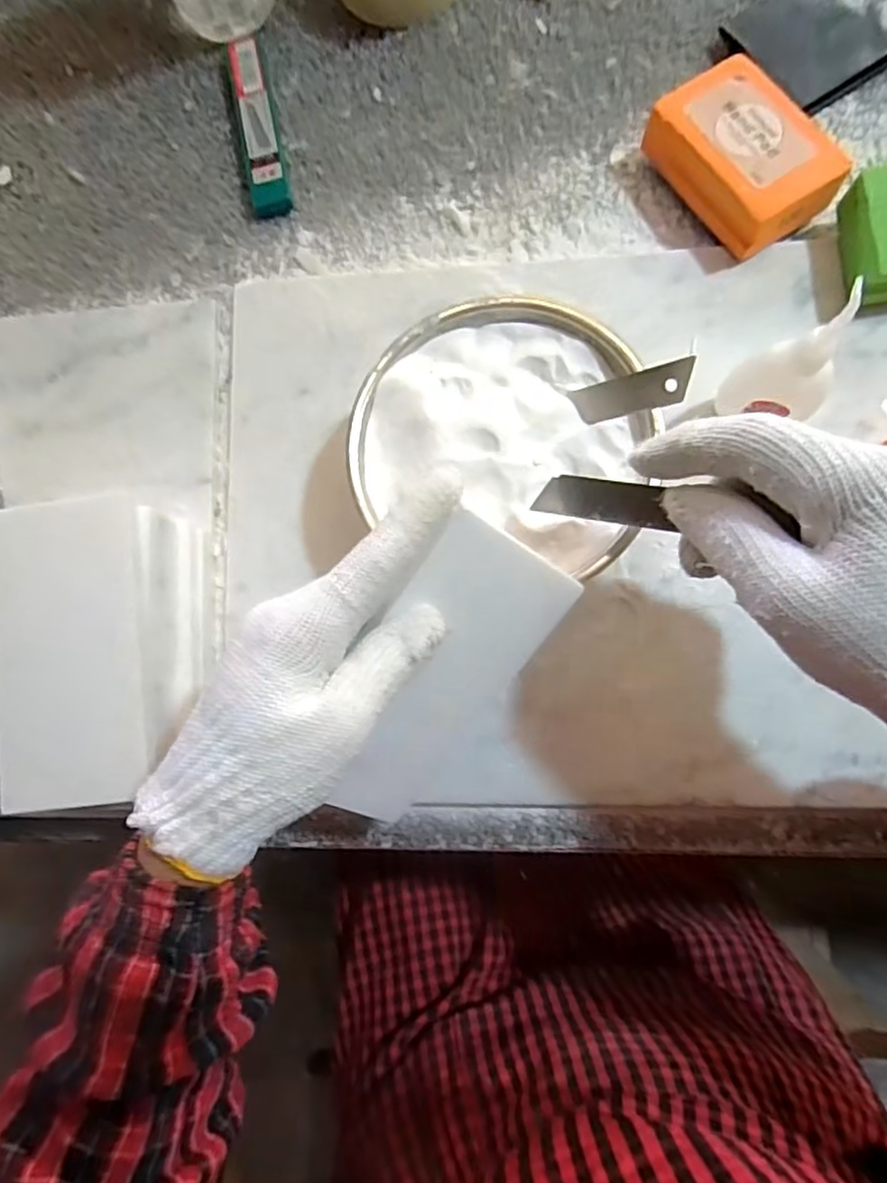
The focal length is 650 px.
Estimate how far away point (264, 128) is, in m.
0.393
